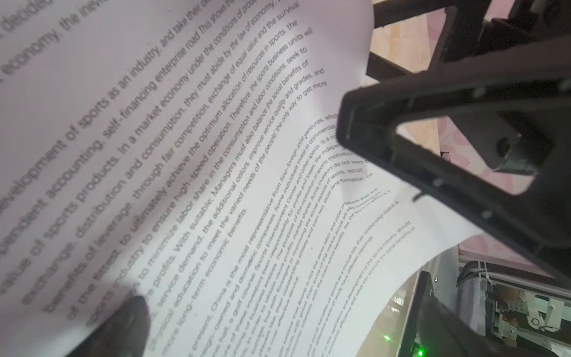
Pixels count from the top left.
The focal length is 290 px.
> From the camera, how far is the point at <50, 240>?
0.073 m.
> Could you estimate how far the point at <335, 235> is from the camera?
0.182 m.
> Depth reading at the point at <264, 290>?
0.140 m.
